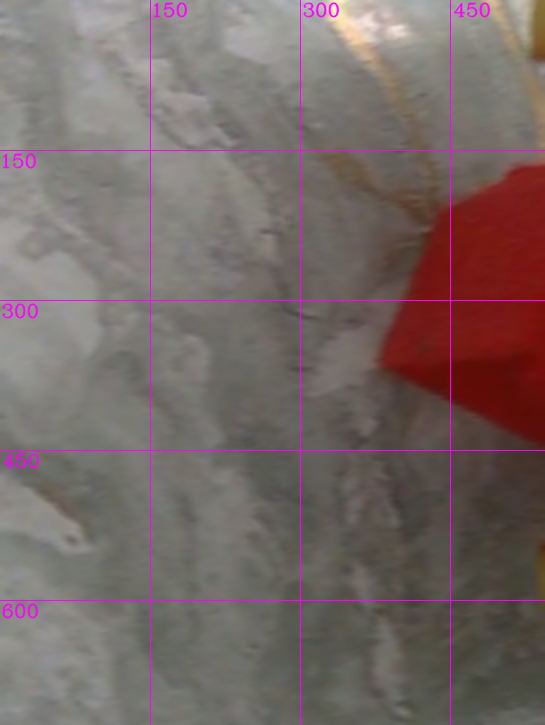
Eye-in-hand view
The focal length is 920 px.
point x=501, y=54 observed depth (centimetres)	10.5
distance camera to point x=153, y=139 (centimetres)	9.5
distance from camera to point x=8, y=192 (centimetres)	9.1
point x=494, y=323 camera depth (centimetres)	7.4
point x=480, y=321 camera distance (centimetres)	7.7
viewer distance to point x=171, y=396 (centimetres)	9.4
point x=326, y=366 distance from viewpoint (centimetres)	9.8
